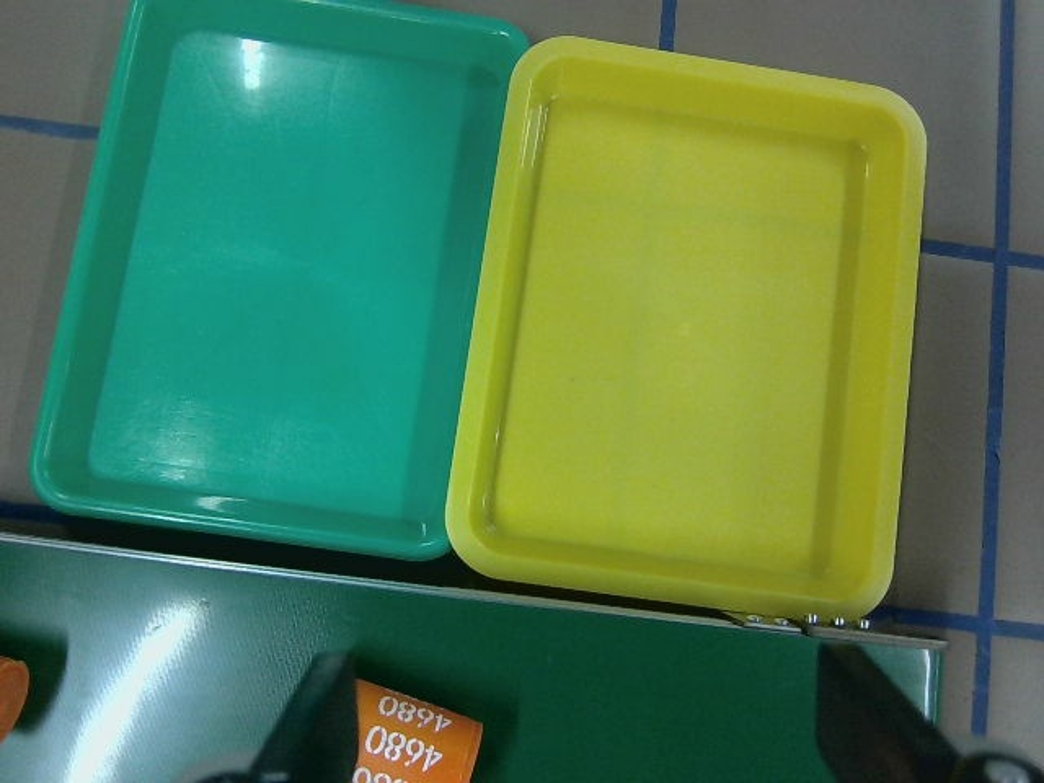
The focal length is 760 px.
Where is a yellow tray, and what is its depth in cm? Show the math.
Pixel: (682, 415)
Opposite edges: (661, 600), (733, 64)
Apparent span = √((733 - 661)² + (600 - 64)²) = 541 px
Physical span ≈ 32.9 cm
Depth = focal length · physical span / apparent span = 760 · 32.9 / 541 = 46.2 cm
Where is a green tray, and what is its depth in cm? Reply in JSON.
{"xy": [263, 346], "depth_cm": 46.4}
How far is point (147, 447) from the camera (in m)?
0.454
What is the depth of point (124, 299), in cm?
46.2
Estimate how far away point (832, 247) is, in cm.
48.7
